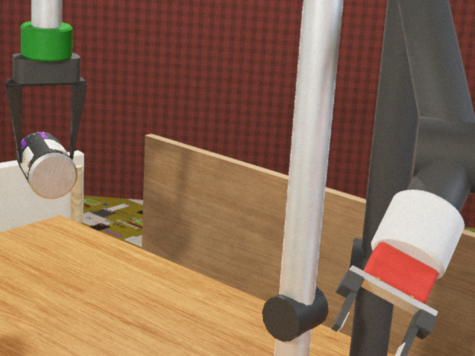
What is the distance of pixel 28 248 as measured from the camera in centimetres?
172.7

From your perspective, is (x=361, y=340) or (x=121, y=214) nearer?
(x=361, y=340)

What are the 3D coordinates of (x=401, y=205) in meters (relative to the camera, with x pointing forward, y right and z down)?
(0.835, 0.152, 0.026)

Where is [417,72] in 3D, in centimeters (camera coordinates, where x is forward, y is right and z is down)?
(94.0, 18.8, -11.0)

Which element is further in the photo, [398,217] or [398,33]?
[398,33]

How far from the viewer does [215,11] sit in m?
4.020

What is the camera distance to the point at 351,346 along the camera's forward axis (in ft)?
4.189

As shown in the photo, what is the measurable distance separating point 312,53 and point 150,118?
3.226 m

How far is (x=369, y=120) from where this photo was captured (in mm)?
4122

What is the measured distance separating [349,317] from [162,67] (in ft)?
8.267

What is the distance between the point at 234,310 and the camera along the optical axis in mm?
1532

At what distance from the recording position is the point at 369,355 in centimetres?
125.7

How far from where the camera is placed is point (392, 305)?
49.09 inches

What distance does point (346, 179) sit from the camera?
13.826 feet

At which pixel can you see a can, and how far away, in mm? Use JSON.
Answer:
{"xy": [47, 166], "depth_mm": 1339}

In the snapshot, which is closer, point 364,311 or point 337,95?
point 364,311

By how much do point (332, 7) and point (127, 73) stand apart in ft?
10.550

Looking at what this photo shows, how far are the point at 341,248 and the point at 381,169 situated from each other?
0.635 metres
